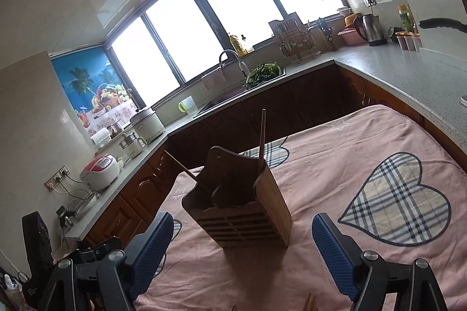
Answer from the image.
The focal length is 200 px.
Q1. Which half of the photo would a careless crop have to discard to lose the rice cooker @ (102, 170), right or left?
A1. left

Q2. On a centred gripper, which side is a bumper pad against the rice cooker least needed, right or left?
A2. right

